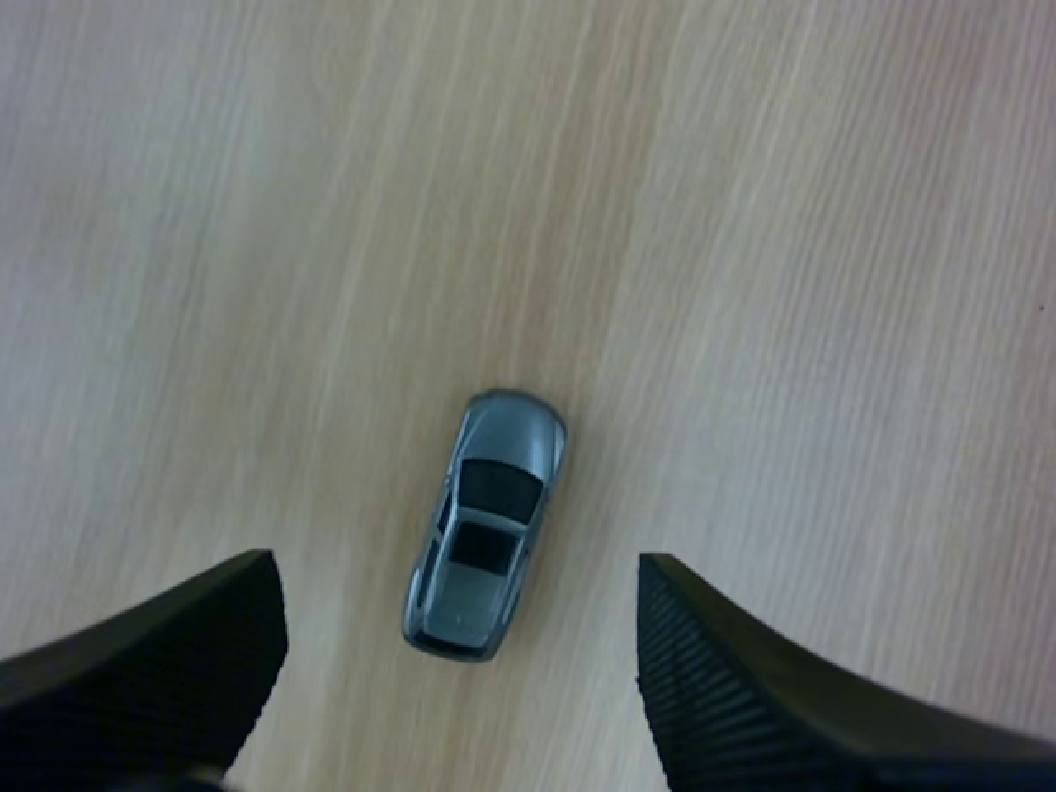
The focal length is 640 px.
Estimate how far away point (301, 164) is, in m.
0.164
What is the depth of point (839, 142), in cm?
17.0
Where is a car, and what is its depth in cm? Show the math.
Position in the image: (467, 578)
Edges: (443, 655), (526, 394)
Apparent size = √((526 - 443)² + (655 - 394)²) = 274 px
Physical size ≈ 6.6 cm
Depth = focal length × physical size / apparent size = 640 × 6.6 / 274 = 15.4 cm
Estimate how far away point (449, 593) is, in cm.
14.9
